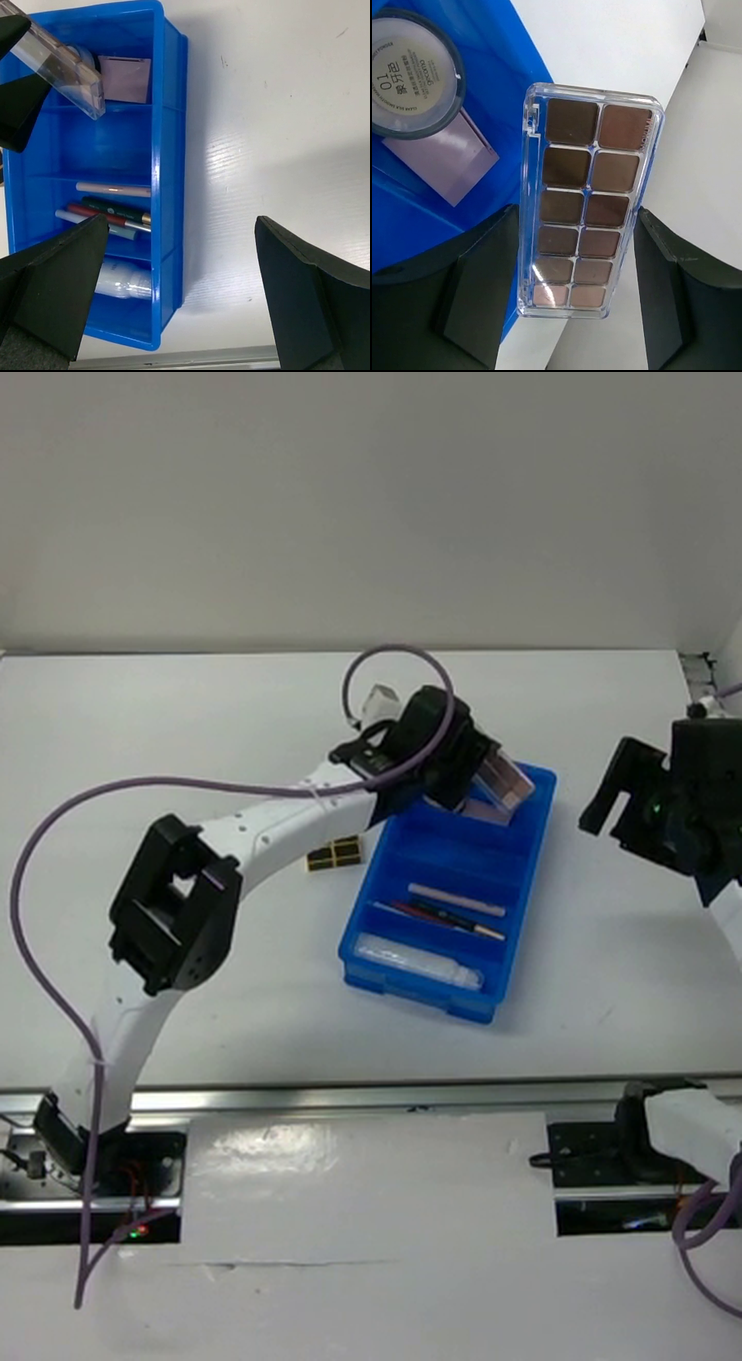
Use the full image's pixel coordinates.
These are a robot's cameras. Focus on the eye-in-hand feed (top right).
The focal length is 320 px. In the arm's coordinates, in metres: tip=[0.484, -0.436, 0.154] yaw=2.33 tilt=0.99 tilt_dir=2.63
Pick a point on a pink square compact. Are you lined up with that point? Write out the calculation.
Pink square compact: pixel (449, 162)
Going straight down, the gripper lands at: (436, 144)
Offset right in the picture ~ 0.005 m
Offset up in the picture ~ -0.017 m
Picture right, in the arm's axes = (cos(yaw), sin(yaw)) = (cos(2.33), sin(2.33)) = (-0.688, 0.725)
Picture up, in the arm's axes = (-sin(yaw), cos(yaw)) = (-0.725, -0.688)
Move = offset right * picture right + offset up * picture up = 0.005 * (-0.688, 0.725) + (-0.017) * (-0.725, -0.688) = (0.009, 0.015) m
Target = tip + move = (0.484, -0.436) + (0.009, 0.015) = (0.493, -0.421) m
Distance to move = sqrt(0.009**2 + 0.015**2) = 0.017 m
Lined up (within 0.02 m)? 0.017 < 0.02, so yes
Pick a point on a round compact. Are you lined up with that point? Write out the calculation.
Round compact: pixel (395, 69)
Going straight down, the gripper lands at: (436, 144)
Offset right in the picture ~ -0.018 m
Offset up in the picture ~ 0.055 m
Picture right, in the arm's axes = (cos(yaw), sin(yaw)) = (cos(2.33), sin(2.33)) = (-0.688, 0.725)
Picture up, in the arm's axes = (-sin(yaw), cos(yaw)) = (-0.725, -0.688)
Move = offset right * picture right + offset up * picture up = -0.018 * (-0.688, 0.725) + 0.055 * (-0.725, -0.688) = (-0.027, -0.051) m
Target = tip + move = (0.484, -0.436) + (-0.027, -0.051) = (0.457, -0.487) m
Distance to move = sqrt((-0.027)**2 + (-0.051)**2) = 0.058 m
Lined up (within 0.02 m)? 0.058 >= 0.02, so no
